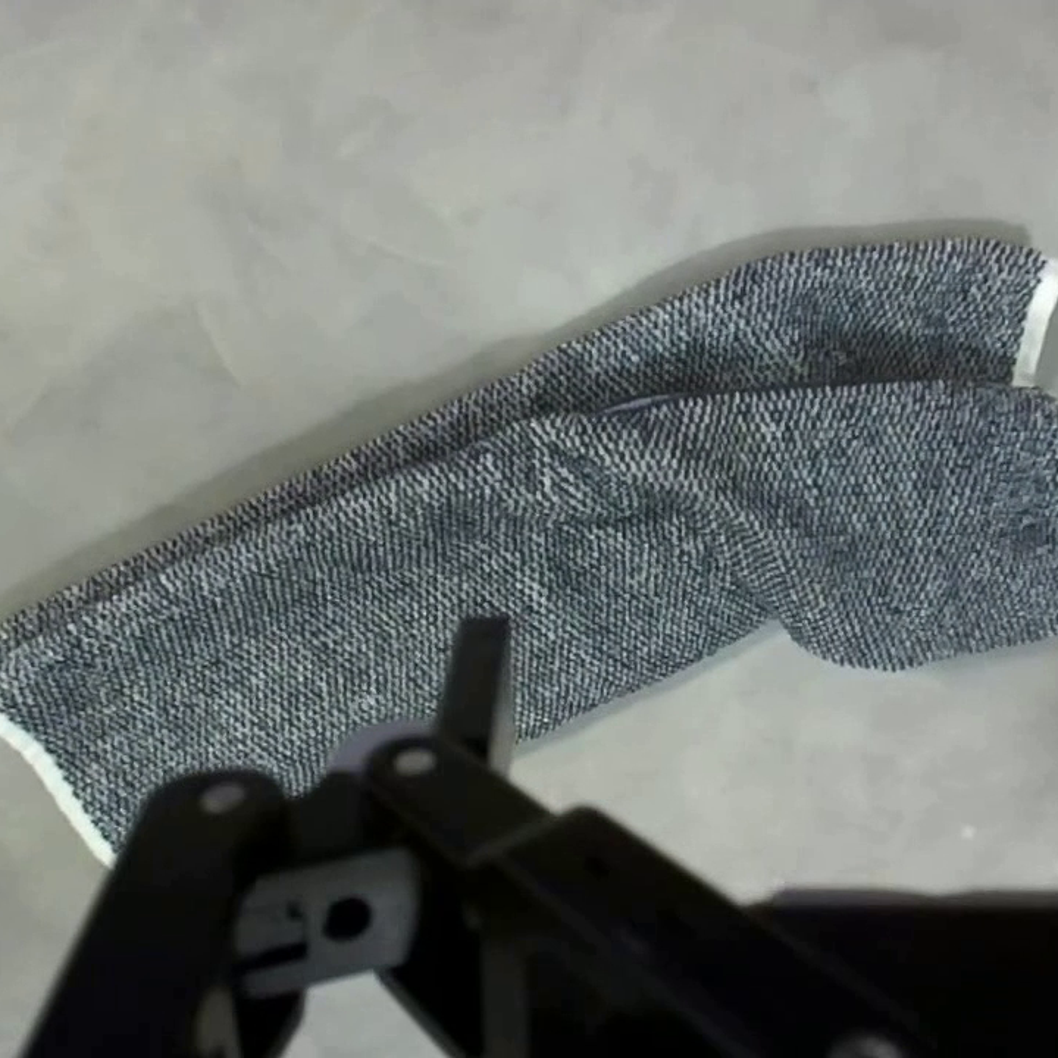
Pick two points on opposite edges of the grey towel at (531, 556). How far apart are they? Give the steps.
Real size: about 13.8 cm
Edges: (489, 376), (571, 724)
Apparent size = sqrt((571 - 489)^2 + (724 - 376)^2) = 358 px
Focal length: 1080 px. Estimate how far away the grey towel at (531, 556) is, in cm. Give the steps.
Depth = focal length * real size / apparent size = 1080 * 13.8 / 358 = 41.6 cm
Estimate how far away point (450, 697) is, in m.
0.13
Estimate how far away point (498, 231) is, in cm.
36.8
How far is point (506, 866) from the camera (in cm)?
9.1
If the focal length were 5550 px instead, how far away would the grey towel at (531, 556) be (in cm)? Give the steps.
Depth = focal length * real size / apparent size = 5550 * 13.8 / 358 = 213.9 cm
